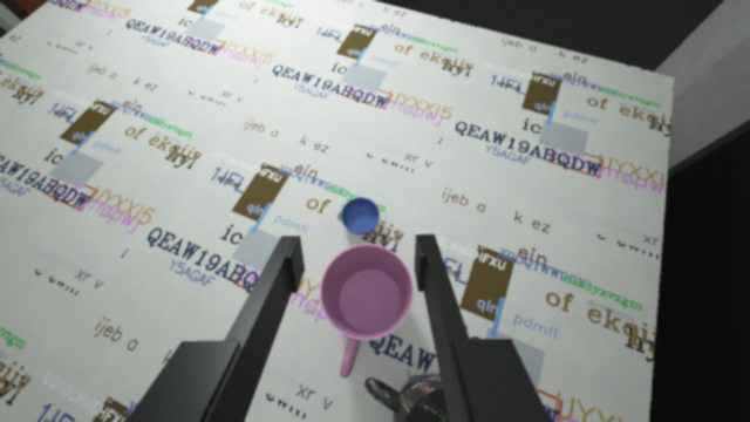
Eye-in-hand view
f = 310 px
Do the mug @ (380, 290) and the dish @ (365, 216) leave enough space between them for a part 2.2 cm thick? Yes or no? yes
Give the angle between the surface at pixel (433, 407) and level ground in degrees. 0°
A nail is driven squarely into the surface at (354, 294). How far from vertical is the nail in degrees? 0°
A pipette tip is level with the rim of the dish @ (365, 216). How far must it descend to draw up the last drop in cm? 1.6 cm
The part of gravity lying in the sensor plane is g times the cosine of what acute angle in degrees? 67°
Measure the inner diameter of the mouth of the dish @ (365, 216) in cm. 5.0 cm
